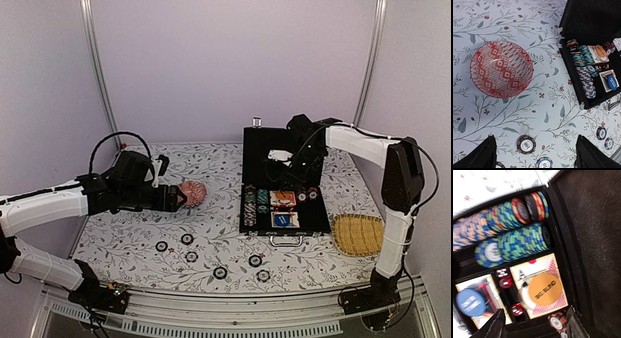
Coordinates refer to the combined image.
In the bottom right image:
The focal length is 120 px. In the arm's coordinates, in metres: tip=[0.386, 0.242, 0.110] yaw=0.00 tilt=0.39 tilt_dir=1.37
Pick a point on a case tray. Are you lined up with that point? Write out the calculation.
Case tray: at (536, 324)
Where the gripper would land: (532, 289)
Offset right in the image ≈ 0.005 m
Offset up in the image ≈ -0.085 m
Image right, in the arm's axes = (cos(yaw), sin(yaw)) = (cos(0.00), sin(0.00)) = (1.000, 0.000)
Image up, in the arm's axes = (-sin(yaw), cos(yaw)) = (0.000, 1.000)
Move = offset right * image right + offset up * image up = 0.005 * (1.000, 0.000) + (-0.085) * (0.000, 1.000) = (0.005, -0.085) m
New position = tip + move = (0.386, 0.242) + (0.005, -0.085) = (0.391, 0.157) m
Distance to move = sqrt(0.005^2 + (-0.085)^2) = 0.085 m
Lined up (within 0.02 m)? 0.085 >= 0.02, so no
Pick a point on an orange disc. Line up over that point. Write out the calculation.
Orange disc: at (544, 289)
Where the gripper would land: (532, 289)
Offset right in the image ≈ 0.017 m
Offset up in the image ≈ -0.001 m
Image right, in the arm's axes = (cos(yaw), sin(yaw)) = (cos(0.00), sin(0.00)) = (1.000, 0.000)
Image up, in the arm's axes = (-sin(yaw), cos(yaw)) = (0.000, 1.000)
Move = offset right * image right + offset up * image up = 0.017 * (1.000, 0.000) + (-0.001) * (0.000, 1.000) = (0.017, -0.001) m
New position = tip + move = (0.386, 0.242) + (0.017, -0.001) = (0.403, 0.241) m
Distance to move = sqrt(0.017^2 + (-0.001)^2) = 0.017 m
Lined up to begin with (within 0.02 m)? 0.017 < 0.02, so yes
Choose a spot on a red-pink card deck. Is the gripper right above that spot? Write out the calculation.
Red-pink card deck: at (554, 265)
Where the gripper would land: (532, 289)
Offset right in the image ≈ 0.034 m
Offset up in the image ≈ 0.029 m
Image right, in the arm's axes = (cos(yaw), sin(yaw)) = (cos(0.00), sin(0.00)) = (1.000, 0.000)
Image up, in the arm's axes = (-sin(yaw), cos(yaw)) = (0.000, 1.000)
Move = offset right * image right + offset up * image up = 0.034 * (1.000, 0.000) + 0.029 * (0.000, 1.000) = (0.034, 0.029) m
New position = tip + move = (0.386, 0.242) + (0.034, 0.029) = (0.420, 0.271) m
Distance to move = sqrt(0.034^2 + 0.029^2) = 0.045 m
Lined up (within 0.02 m)? 0.045 >= 0.02, so no
